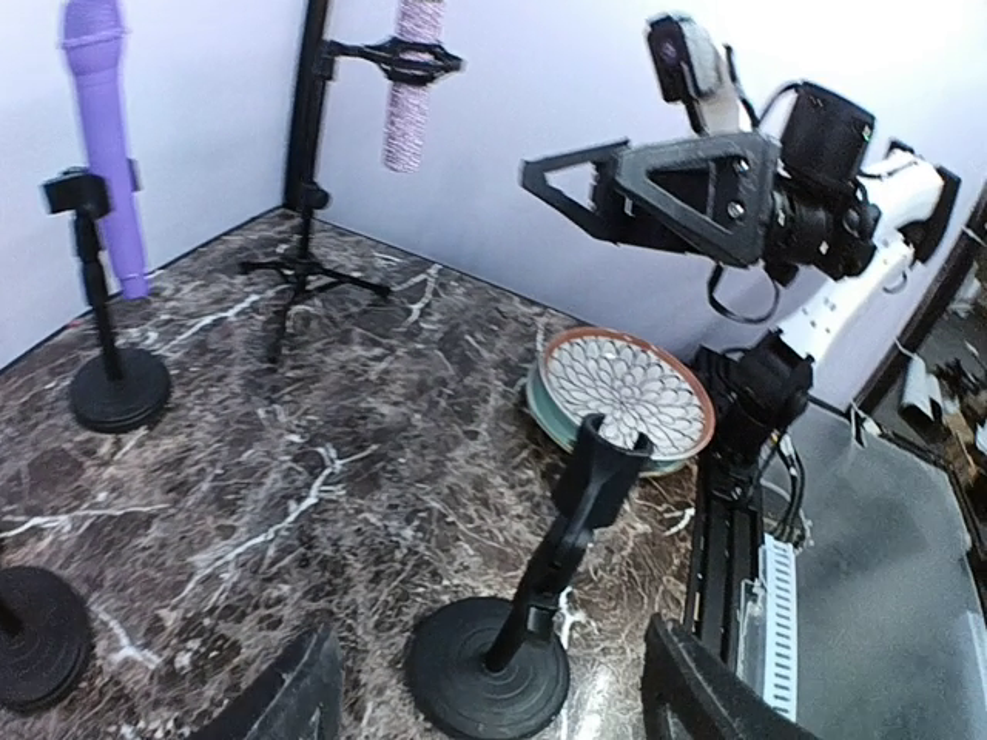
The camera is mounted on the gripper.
**The purple microphone at (94, 26) — how much sideways and how much up or down to line up? Answer in a sentence.**
Shift it 9.5 inches left and 7.6 inches up.

**Quick one: depth of the purple microphone at (94, 26)? Answer in a sentence.**
That's 8.5 inches.

